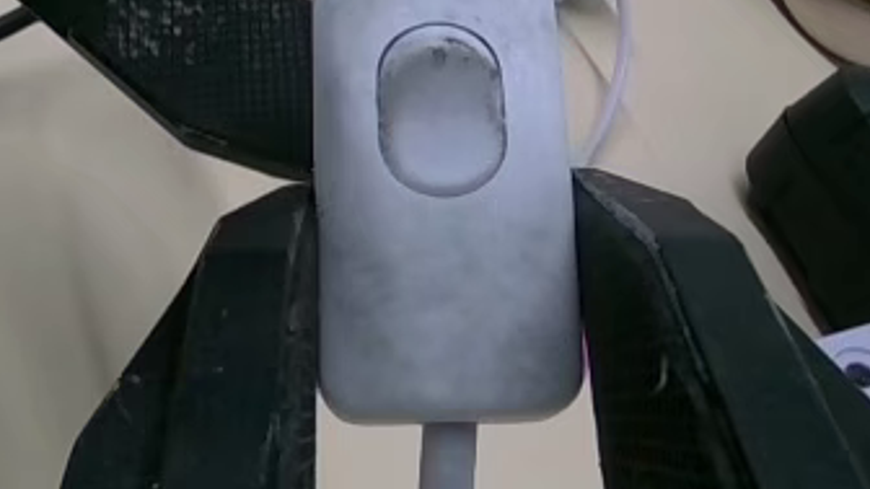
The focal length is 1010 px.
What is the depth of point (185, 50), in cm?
14.1
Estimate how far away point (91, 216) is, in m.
0.234
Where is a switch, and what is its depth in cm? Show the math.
Position in the image: (433, 177)
Opposite edges: (435, 27), (446, 195)
Size in pixels = √((446 - 435)² + (195 - 27)²) = 168 px
Actual size ≈ 1.6 cm
Distance from the camera = focal length × actual size / size in pixels = 1010 × 1.6 / 168 = 9.6 cm
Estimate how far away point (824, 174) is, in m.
0.353
